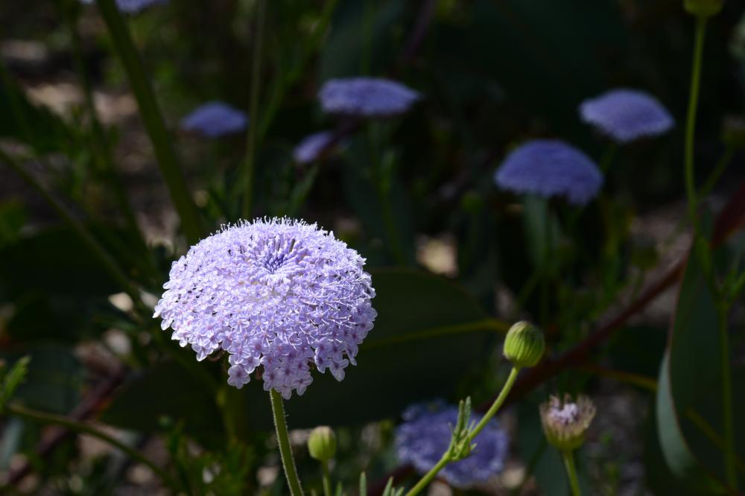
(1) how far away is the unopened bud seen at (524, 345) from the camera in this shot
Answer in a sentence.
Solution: I'd estimate 29.2 cm.
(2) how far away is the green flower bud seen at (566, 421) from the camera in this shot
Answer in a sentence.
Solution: I'd estimate 30.7 cm.
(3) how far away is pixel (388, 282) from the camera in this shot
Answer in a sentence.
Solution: I'd estimate 40.6 cm.
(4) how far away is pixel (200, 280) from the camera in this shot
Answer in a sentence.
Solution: I'd estimate 27.4 cm.
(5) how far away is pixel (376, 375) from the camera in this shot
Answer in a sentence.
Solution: I'd estimate 41.2 cm.
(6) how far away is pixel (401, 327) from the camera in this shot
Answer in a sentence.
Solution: I'd estimate 41.8 cm.
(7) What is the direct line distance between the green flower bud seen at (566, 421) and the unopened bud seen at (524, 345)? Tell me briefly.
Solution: ~2.7 cm
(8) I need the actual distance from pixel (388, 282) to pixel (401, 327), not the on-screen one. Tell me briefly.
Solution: Close to 1.9 cm.
